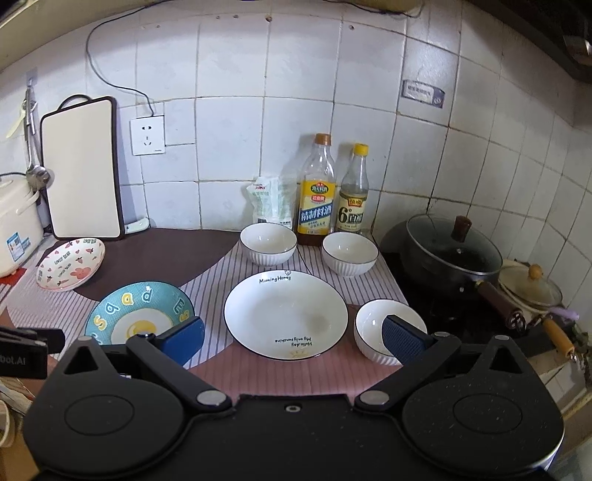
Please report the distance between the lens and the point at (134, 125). 0.516 metres
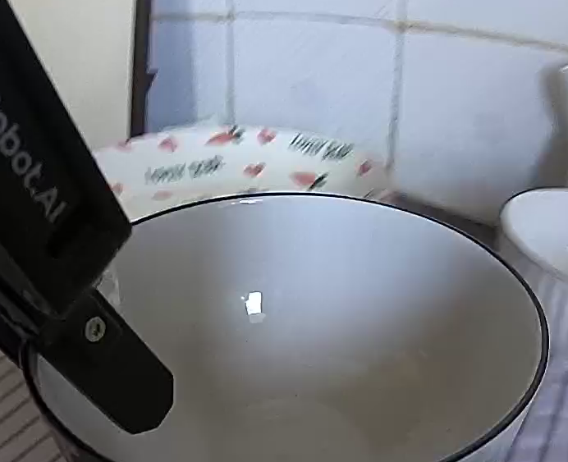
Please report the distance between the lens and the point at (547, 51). 0.368 metres
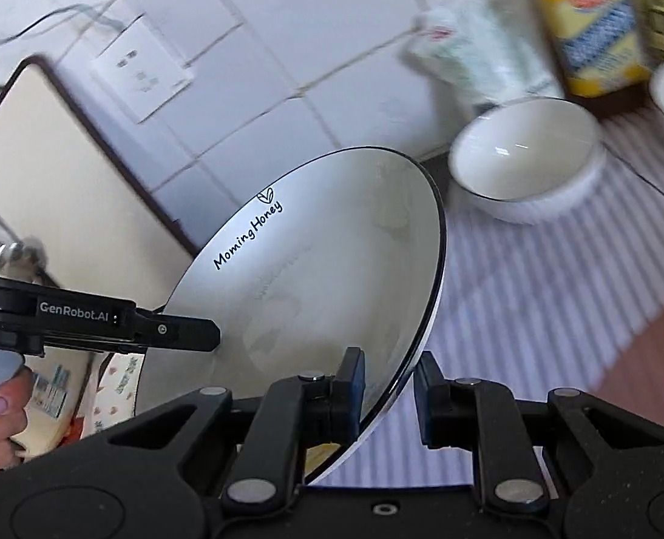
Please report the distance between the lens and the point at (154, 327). 0.237 metres
